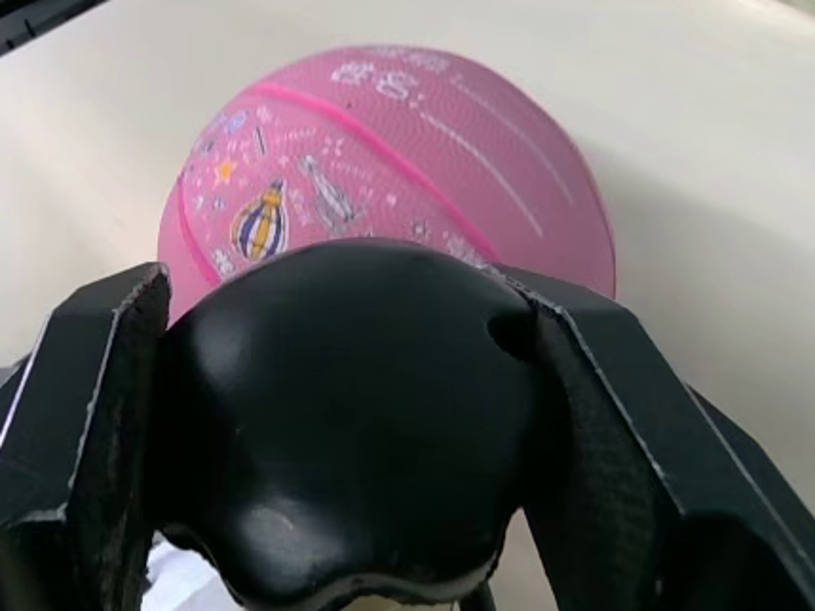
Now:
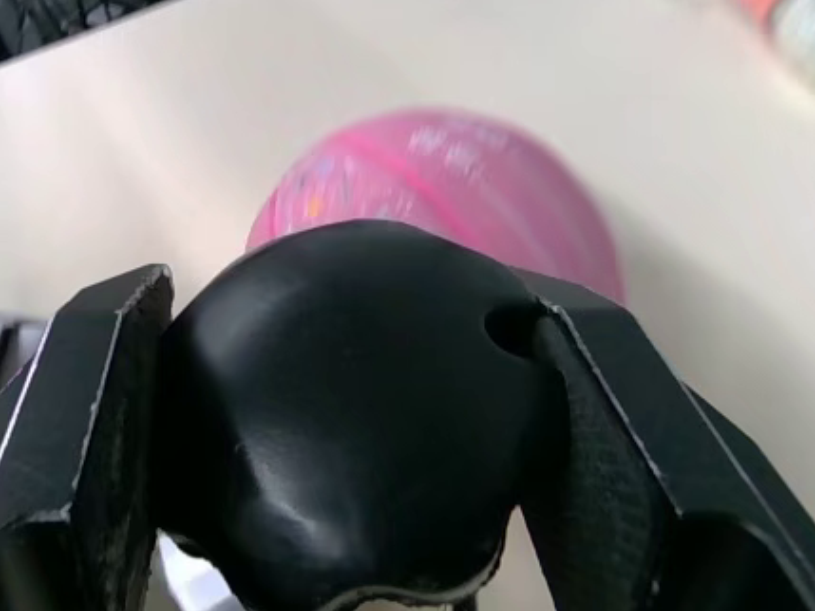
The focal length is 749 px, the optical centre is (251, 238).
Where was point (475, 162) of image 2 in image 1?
[412, 90]
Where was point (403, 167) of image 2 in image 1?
[324, 110]
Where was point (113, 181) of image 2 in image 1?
[32, 205]
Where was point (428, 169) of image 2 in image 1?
[356, 105]
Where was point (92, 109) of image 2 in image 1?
[5, 134]
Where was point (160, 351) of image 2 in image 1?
on the gripper
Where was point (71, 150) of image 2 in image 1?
out of view
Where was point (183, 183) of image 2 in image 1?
[108, 196]
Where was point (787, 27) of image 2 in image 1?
out of view
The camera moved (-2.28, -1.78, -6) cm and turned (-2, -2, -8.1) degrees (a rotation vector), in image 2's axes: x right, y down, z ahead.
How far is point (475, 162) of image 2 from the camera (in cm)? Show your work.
In image 1: (412, 90)
Lens distortion: small
Corrected for the turn = (412, 90) rotated by (2, 2, 8.1) degrees = (462, 88)
Shift in y = 88 − 162 = -74 px
Pixels from centre = 88 − 238 = -150 px
Depth = (focal length × move down − pixels from centre × move ahead) / shift = (749 × (-1.78) − (-150) × (-6)) / (-74) = (-1333.22 − 900) / (-74) = -2233.22 / (-74) = 30.2 cm
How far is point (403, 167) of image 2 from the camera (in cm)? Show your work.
In image 1: (324, 110)
Lens distortion: small
Corrected for the turn = (324, 110) rotated by (2, 2, 8.1) degrees = (370, 96)
Shift in y = 96 − 167 = -71 px
Pixels from centre = 96 − 238 = -142 px
Depth = (focal length × move down − pixels from centre × move ahead) / shift = (749 × (-1.78) − (-142) × (-6)) / (-71) = (-1333.22 − 852) / (-71) = -2185.22 / (-71) = 30.8 cm
